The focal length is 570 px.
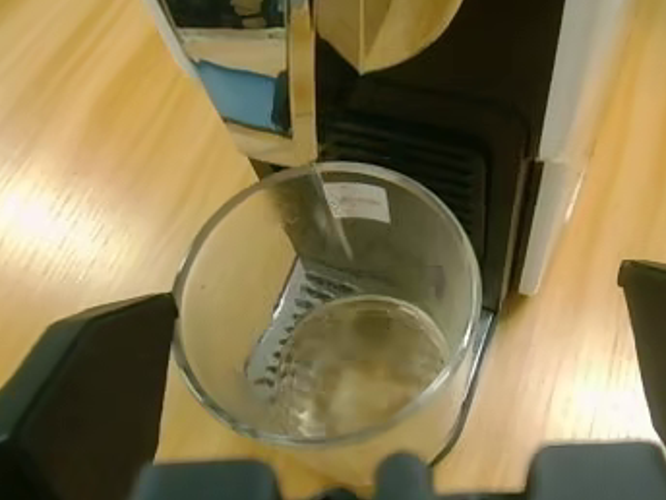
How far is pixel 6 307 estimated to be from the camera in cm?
28.7

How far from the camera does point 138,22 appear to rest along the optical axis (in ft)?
1.246

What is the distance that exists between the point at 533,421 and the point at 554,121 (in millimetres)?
129

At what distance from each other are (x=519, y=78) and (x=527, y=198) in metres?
0.051

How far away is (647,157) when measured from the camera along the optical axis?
26.2cm

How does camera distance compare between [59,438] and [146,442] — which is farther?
[146,442]

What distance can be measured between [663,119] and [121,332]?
27.0 cm

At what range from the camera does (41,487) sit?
0.077 m

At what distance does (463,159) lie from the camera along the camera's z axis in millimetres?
144

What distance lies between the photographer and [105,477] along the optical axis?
0.090m

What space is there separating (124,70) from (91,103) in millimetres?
27

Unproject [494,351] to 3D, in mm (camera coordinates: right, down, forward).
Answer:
(66, 41, 227)

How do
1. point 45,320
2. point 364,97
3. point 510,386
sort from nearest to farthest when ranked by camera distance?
point 364,97 < point 510,386 < point 45,320

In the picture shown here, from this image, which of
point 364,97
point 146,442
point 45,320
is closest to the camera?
point 146,442

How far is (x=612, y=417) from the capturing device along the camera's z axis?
20.4cm

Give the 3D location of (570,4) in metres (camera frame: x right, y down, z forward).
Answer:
(0.041, -0.042, 0.102)

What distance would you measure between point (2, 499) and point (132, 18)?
1.173 ft

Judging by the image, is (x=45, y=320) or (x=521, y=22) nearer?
(x=521, y=22)

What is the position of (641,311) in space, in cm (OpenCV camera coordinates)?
(5.9, 1.1, 10.4)

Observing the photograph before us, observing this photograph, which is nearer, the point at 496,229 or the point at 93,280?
the point at 496,229

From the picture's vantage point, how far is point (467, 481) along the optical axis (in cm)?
20.2

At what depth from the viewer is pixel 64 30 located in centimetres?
38.8

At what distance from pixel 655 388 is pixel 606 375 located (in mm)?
128
